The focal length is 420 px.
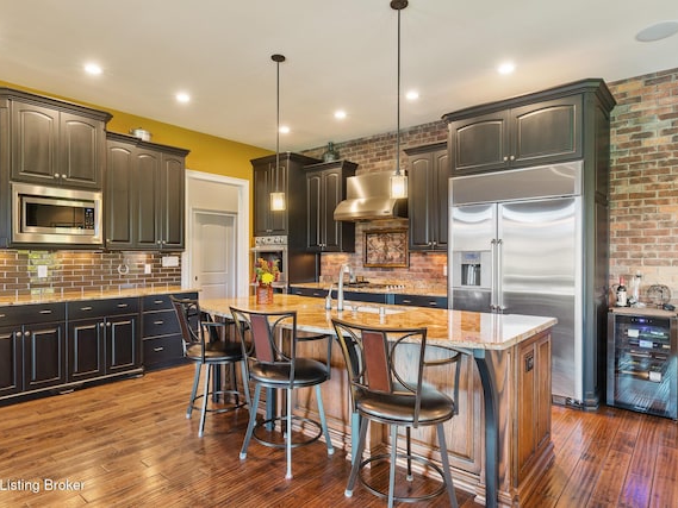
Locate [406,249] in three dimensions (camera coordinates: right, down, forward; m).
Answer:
(0.90, -0.06, 5.57)

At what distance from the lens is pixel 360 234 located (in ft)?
19.9

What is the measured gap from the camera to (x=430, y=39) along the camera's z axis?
3.33 metres

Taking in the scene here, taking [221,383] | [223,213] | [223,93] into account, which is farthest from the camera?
[223,213]

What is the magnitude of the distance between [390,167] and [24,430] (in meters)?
4.85

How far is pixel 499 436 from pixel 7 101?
4.72 m

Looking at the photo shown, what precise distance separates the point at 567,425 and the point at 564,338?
29.4 inches

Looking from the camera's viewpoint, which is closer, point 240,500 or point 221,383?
point 240,500

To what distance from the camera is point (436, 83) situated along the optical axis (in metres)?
4.18

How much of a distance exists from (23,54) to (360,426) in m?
4.07

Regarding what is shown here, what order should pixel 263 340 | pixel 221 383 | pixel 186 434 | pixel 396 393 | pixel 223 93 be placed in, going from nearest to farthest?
1. pixel 396 393
2. pixel 263 340
3. pixel 186 434
4. pixel 221 383
5. pixel 223 93

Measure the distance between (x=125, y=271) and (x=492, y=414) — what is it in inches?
176

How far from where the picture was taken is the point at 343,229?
19.5ft

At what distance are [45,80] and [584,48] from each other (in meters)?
4.92

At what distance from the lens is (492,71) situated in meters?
3.91

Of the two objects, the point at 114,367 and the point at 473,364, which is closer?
the point at 473,364

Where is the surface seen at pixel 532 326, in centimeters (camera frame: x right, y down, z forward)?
(109, 41, 239)

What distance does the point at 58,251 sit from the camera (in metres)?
4.45

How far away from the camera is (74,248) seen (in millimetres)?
4258

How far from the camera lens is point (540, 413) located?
101 inches

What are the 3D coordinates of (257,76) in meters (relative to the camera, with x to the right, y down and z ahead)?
(-0.79, -1.72, 4.04)

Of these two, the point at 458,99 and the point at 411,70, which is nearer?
the point at 411,70

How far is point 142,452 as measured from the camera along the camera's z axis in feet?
8.97
